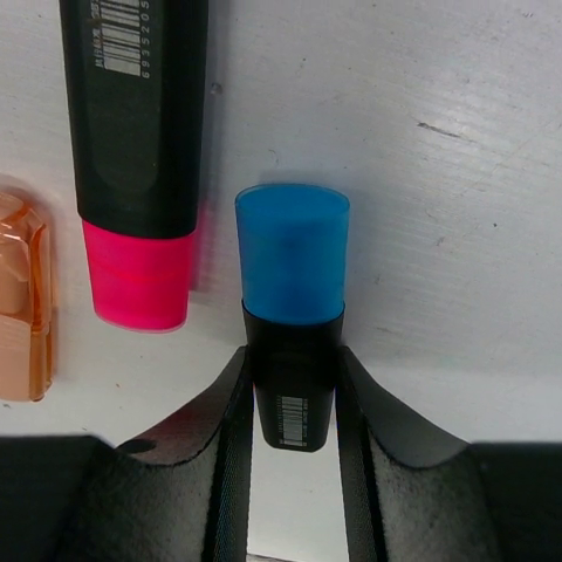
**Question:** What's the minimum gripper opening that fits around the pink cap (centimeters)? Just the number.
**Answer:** 2.4

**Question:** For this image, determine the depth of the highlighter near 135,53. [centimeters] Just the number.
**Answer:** 8.0

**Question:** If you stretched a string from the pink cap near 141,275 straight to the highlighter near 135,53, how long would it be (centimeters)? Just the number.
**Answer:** 5.1

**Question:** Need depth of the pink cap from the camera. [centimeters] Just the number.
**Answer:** 11.1

